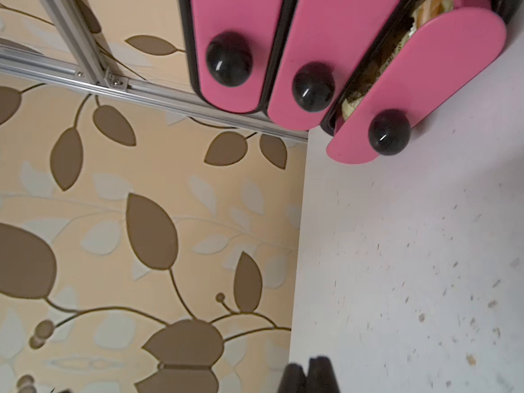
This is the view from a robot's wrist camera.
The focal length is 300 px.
the knob at pixel (228, 59) real width (meters):
0.026
the knob at pixel (228, 59) z-depth (meters):
0.173
